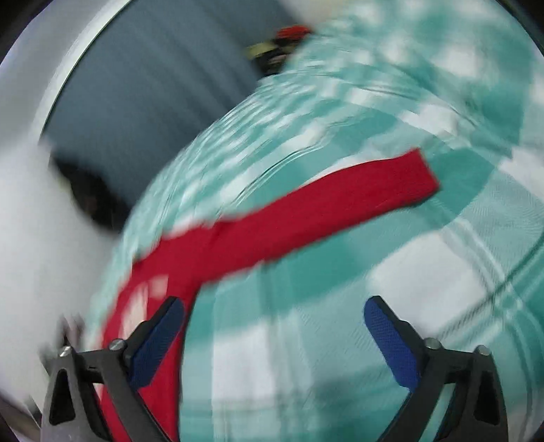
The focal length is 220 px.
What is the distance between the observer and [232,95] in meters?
1.87

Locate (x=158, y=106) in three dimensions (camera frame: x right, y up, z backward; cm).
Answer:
(-118.7, 122.4, -183.3)

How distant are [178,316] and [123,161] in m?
2.72

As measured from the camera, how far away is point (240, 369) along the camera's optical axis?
158 millimetres

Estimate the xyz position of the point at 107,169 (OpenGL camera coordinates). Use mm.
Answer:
(-2016, 672, -2048)

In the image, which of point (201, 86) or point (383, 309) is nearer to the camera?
point (383, 309)

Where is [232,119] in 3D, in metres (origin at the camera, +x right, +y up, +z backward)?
(-0.207, 0.542, -1.050)

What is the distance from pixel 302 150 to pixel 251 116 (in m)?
0.56

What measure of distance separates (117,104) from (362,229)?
265.0 cm

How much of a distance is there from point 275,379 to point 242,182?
0.35 m

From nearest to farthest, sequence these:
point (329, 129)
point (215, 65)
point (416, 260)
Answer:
point (416, 260), point (329, 129), point (215, 65)

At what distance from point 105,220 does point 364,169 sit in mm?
2715

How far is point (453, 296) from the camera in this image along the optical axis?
0.10 metres

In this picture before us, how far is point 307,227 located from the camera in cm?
21.8

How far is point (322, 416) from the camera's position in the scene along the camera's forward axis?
0.320ft

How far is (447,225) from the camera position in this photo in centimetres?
13.4

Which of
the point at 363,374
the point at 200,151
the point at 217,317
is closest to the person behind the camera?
the point at 363,374

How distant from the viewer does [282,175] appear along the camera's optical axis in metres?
0.34

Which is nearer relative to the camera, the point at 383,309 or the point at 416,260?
the point at 383,309

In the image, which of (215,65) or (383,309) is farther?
(215,65)

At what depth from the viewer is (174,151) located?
2.17 metres

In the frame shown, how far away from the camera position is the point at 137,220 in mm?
915

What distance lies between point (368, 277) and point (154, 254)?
1.529ft
